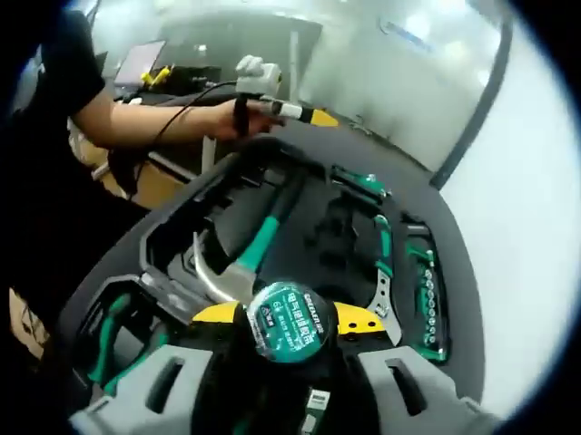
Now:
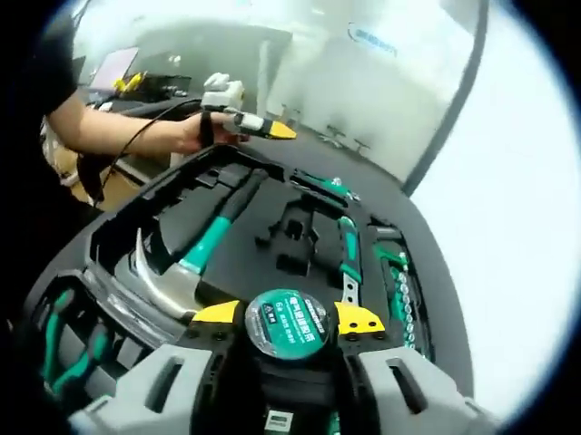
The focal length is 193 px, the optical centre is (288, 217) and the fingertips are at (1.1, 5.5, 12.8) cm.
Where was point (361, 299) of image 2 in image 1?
[392, 293]
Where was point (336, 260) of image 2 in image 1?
[372, 257]
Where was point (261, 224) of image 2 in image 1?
[308, 223]
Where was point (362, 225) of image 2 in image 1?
[395, 222]
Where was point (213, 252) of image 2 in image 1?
[266, 251]
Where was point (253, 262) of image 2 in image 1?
[303, 260]
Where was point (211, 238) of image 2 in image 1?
[264, 238]
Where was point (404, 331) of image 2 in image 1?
[426, 324]
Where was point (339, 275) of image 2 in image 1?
[374, 270]
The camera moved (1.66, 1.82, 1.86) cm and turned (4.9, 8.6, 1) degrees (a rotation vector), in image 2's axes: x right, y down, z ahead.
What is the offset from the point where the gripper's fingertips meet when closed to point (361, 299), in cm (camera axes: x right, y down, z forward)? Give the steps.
Same point in image 1: (392, 293)
Lens distortion: too large to triangulate
Depth by eye ≈ 16.8 cm
Right of the camera ≈ 7.2 cm
Down from the camera ≈ 8.1 cm
From the fingertips = (right, down, depth) - fingertips = (7.2, 8.1, 16.8) - (1.1, 5.5, 12.8) = (6.1, 2.6, 4.0) cm
Would the fingertips close on that exact spot? no
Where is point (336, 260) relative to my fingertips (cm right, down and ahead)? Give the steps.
Same point in image 1: (372, 257)
Lens distortion: too large to triangulate
Depth by eye ≈ 19.5 cm
Right of the camera ≈ 5.0 cm
Down from the camera ≈ 4.6 cm
From the fingertips = (right, down, depth) - fingertips = (5.0, 4.6, 19.5) - (1.1, 5.5, 12.8) = (3.9, -0.9, 6.7) cm
Would the fingertips close on that exact spot? no
